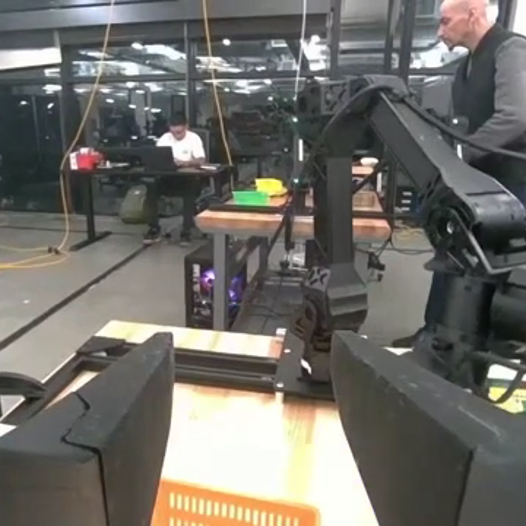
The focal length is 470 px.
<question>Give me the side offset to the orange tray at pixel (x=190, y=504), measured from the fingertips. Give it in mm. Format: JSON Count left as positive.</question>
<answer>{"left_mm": 33}</answer>
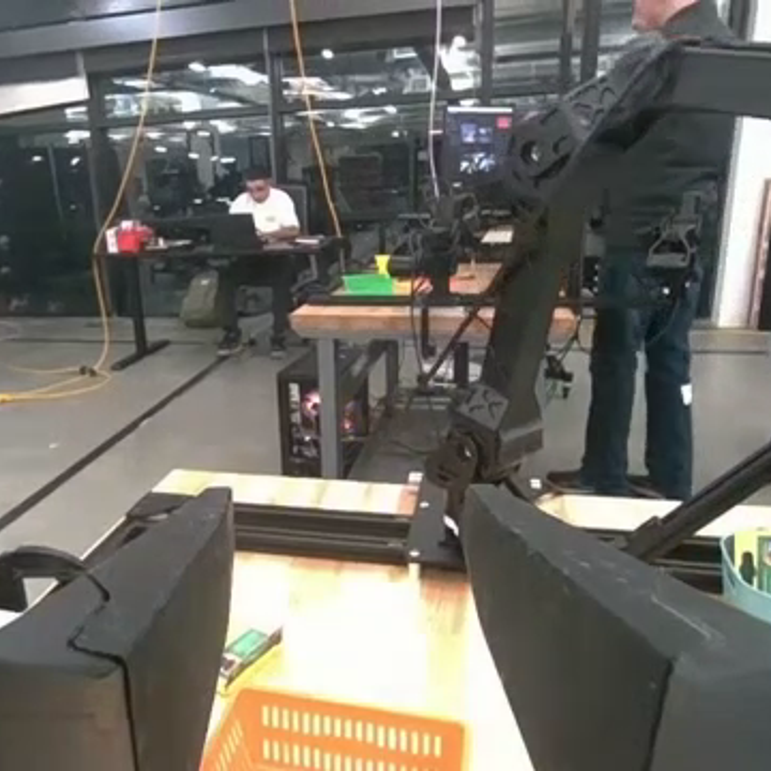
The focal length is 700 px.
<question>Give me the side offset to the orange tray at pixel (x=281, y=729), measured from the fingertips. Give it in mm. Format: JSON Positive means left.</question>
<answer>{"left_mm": 19}</answer>
